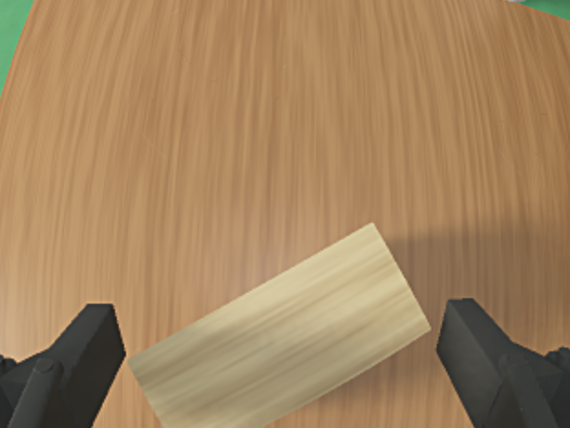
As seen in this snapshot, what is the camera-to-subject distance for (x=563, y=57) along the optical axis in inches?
7.23

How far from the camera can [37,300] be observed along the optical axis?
0.499 feet

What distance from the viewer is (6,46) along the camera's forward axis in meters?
0.18

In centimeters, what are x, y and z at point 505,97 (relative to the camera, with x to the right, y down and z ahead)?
(11.1, -6.2, 17.5)

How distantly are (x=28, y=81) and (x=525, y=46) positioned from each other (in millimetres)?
272

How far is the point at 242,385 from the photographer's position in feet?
0.32

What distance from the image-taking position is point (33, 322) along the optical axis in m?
0.15

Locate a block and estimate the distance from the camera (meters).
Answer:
(282, 342), 0.101 meters

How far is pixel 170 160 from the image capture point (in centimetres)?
16.6

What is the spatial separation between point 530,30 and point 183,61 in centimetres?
19.4

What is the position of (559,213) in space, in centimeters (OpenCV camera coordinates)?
(13.4, -0.5, 16.3)

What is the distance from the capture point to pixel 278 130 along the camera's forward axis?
6.65 inches

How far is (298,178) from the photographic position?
16.4 centimetres

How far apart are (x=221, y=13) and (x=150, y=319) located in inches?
5.90
